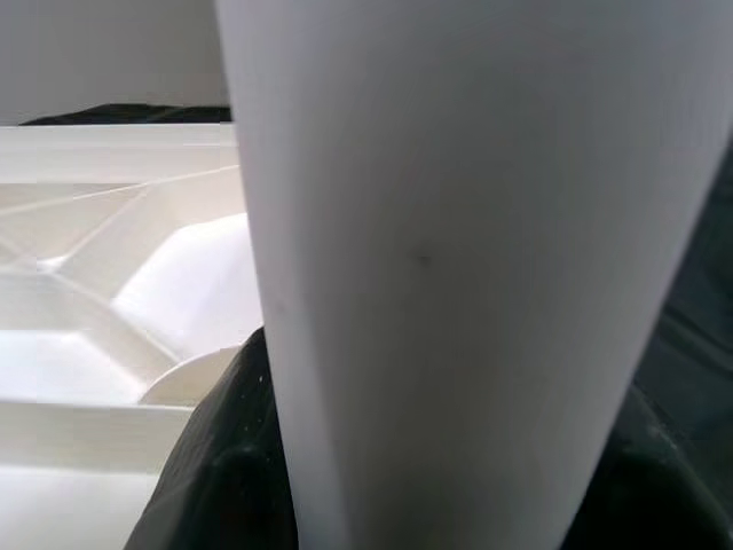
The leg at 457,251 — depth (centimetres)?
~4.8 centimeters.
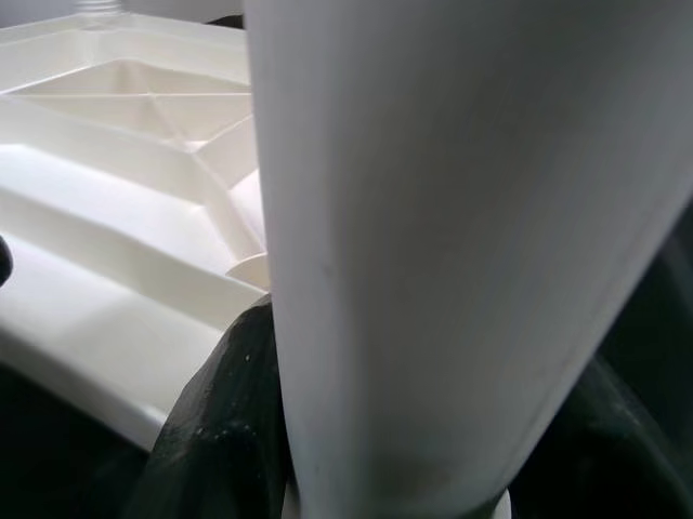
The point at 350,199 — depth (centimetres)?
~4.8 centimeters.
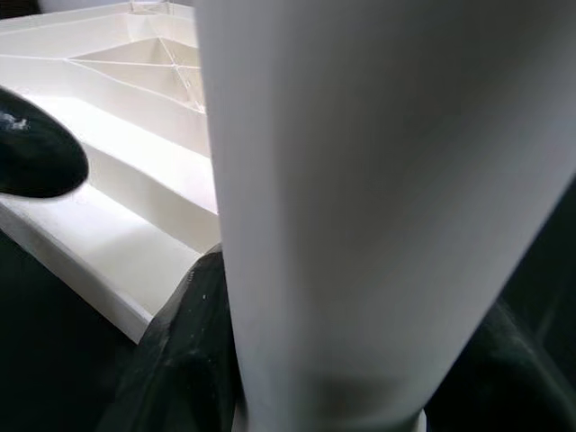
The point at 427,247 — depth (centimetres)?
~5.2 centimeters.
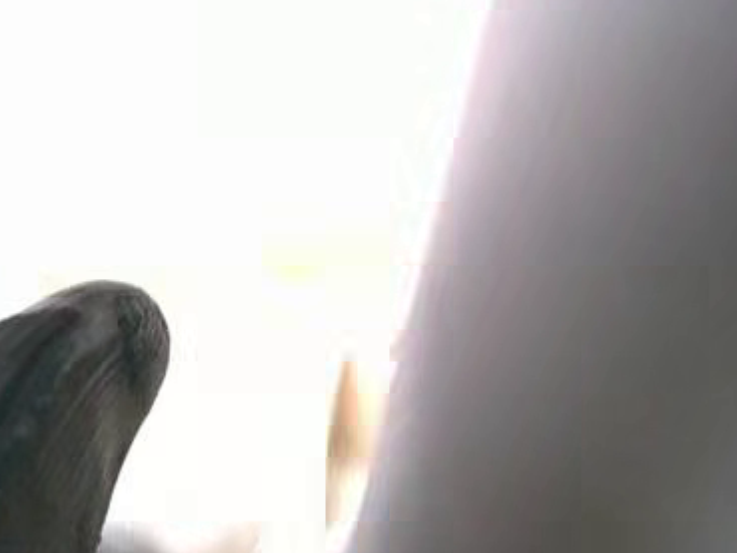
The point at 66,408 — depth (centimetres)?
~6.9 centimeters.
